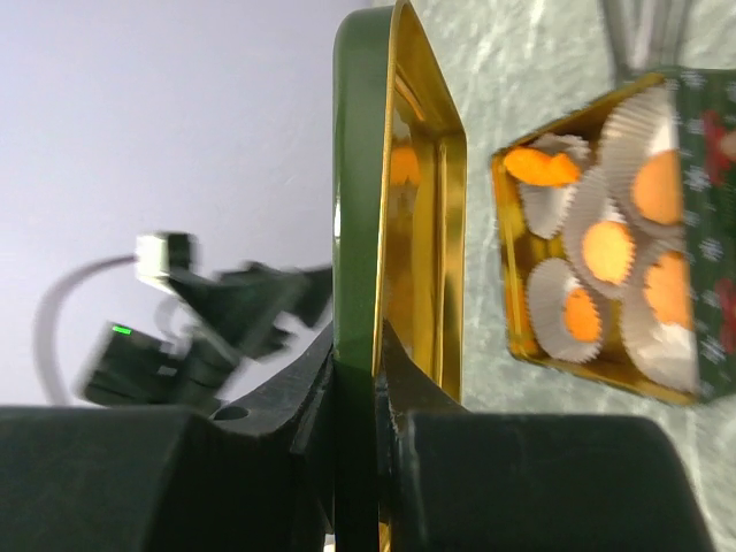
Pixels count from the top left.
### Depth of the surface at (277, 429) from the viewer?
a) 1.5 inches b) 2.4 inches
b

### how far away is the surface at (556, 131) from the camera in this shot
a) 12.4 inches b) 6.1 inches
a

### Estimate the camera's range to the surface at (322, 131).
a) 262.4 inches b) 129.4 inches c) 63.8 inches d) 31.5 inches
d

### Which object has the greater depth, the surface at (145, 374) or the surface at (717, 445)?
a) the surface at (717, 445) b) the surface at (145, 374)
b

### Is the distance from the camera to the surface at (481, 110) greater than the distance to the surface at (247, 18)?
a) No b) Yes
a

